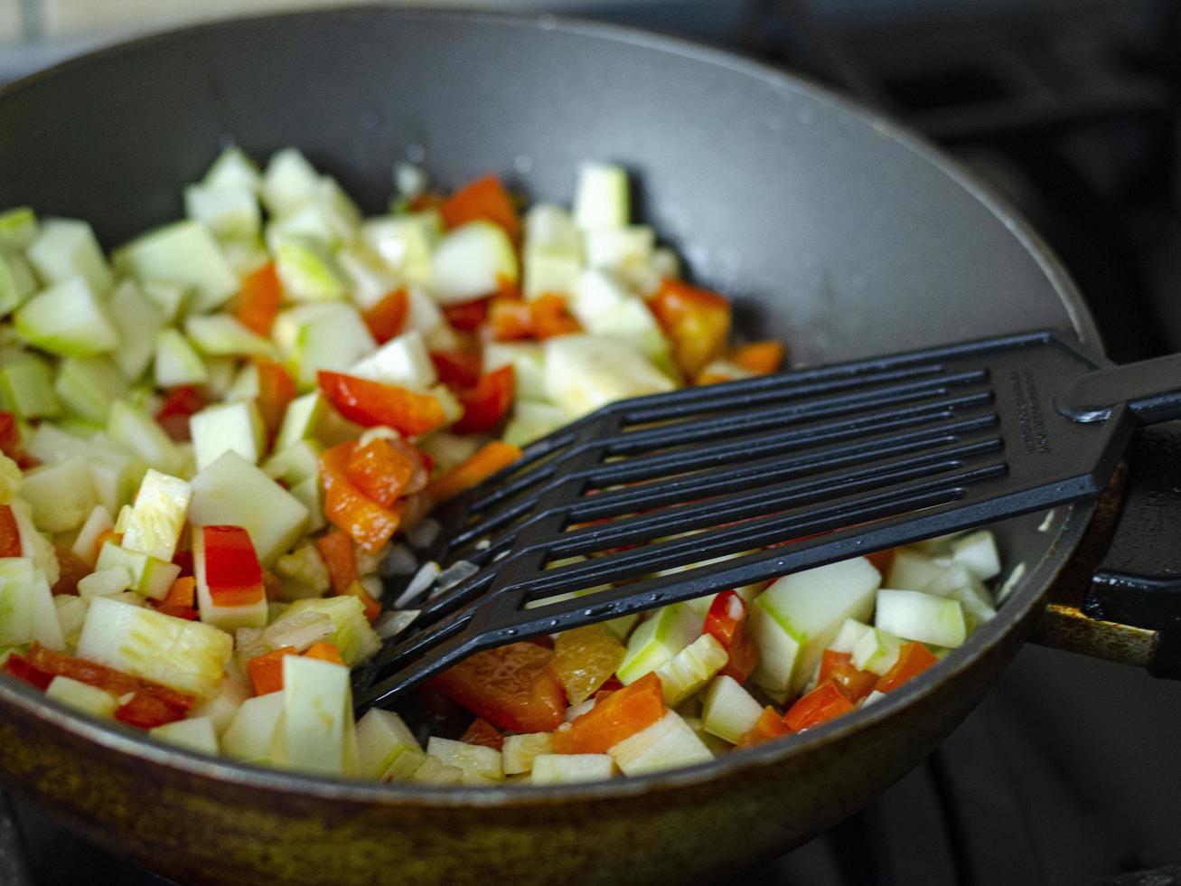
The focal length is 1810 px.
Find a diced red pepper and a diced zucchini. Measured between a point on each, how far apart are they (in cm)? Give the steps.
Diced red pepper: pixel (508, 688), depth ≈ 32.2 cm
Diced zucchini: pixel (156, 646), depth ≈ 29.9 cm
Offset in the image plane ≈ 5.8 cm
Depth offset = 32.2 − 29.9 = 2.3 cm
Total distance = √(offset in the image plane² + depth offset²) = √(5.8² + 2.3²) = 6.2 cm
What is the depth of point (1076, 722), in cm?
34.8
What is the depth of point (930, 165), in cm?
38.5
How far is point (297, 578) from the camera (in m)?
0.34
